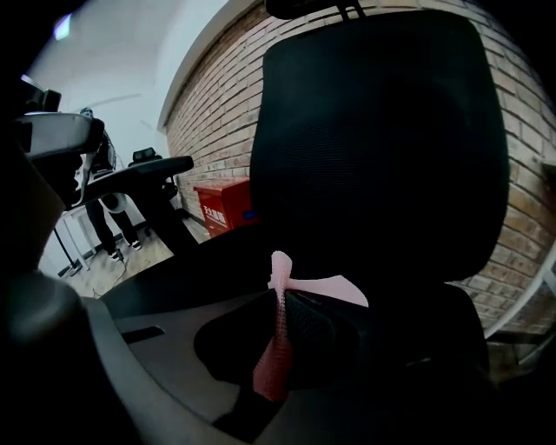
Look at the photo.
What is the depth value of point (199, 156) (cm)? 88.4 cm
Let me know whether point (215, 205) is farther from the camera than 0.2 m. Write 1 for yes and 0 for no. 1
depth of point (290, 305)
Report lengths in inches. 3.8 in
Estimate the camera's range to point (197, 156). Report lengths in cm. 90.6 cm
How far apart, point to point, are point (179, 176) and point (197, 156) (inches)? 36.1 in
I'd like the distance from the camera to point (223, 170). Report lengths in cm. 73.3 cm
